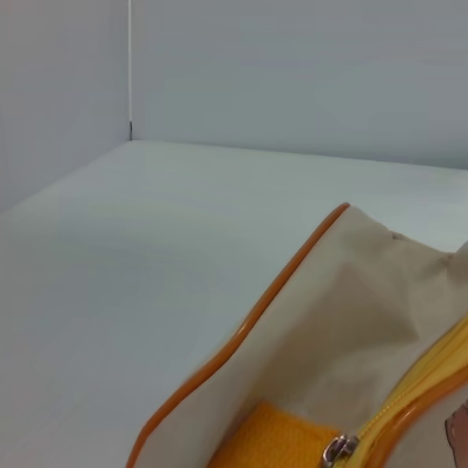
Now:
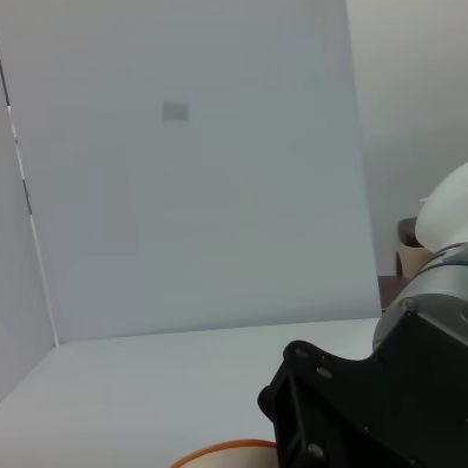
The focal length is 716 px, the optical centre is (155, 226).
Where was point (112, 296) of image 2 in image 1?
[195, 100]
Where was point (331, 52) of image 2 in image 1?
out of view
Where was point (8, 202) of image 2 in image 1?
out of view
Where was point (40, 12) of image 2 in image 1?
out of view
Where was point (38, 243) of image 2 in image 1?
[131, 31]
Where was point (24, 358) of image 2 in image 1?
[98, 141]
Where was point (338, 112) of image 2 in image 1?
out of view
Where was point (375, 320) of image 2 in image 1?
[463, 171]
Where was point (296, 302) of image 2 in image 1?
[383, 139]
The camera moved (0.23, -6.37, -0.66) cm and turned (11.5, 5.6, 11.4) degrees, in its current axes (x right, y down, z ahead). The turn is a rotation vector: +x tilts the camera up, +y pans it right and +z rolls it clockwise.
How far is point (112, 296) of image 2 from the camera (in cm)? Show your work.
Same point in image 1: (195, 100)
Lens distortion: small
With the camera's turn undone = (195, 100) rotated by (-11.5, -5.6, -11.4) degrees = (114, 246)
Parallax in y = 246 - 296 = -50 px
Pixels from centre = 246 - 226 = 20 px
Depth = (focal length * move down - pixels from centre * move ahead) / parallax = (716 * (-6.37) - 20 * (-0.66)) / (-50) = (-4560.92 - (-13.2)) / (-50) = -4547.72 / (-50) = 91.0 cm
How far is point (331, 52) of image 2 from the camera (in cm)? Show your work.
Same point in image 1: out of view, so can't triangulate
Estimated depth ≈ 79.9 cm
